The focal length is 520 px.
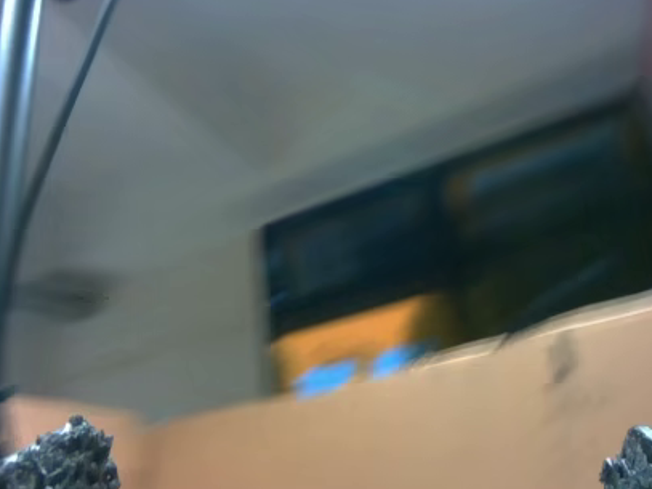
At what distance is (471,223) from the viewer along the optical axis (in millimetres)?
3026

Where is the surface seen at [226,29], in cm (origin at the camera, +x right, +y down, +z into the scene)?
(-44.9, -98.5, 245.1)

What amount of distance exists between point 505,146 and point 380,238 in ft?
3.091

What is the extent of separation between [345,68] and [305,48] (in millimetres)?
223

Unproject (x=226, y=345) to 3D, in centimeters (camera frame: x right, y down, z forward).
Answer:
(-66.1, 68.2, 355.5)

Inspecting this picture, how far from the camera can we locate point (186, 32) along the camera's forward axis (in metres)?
2.469

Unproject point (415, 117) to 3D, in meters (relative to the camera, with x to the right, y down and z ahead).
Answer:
(0.506, -0.705, 2.888)

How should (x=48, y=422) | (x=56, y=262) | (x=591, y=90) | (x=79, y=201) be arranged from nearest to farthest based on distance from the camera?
(x=48, y=422) < (x=591, y=90) < (x=79, y=201) < (x=56, y=262)

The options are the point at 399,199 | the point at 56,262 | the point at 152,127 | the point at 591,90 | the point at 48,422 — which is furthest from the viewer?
the point at 56,262

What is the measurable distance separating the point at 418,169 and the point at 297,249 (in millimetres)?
990

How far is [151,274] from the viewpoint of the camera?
414.4cm

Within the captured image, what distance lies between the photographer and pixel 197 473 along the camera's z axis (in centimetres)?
116.2

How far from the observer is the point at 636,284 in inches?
97.74

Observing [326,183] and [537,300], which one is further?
[326,183]

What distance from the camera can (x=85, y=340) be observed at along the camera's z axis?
4.248 meters

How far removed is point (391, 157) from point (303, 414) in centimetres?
232.3

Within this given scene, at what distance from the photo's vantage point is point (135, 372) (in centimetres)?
386.8

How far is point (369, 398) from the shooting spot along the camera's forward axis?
39.43 inches

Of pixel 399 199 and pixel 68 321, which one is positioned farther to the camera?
pixel 68 321

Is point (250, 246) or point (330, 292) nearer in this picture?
point (330, 292)

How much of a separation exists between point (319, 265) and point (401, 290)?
2.030 ft

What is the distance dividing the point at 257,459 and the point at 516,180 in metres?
2.400

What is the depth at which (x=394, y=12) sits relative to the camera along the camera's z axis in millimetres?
2324
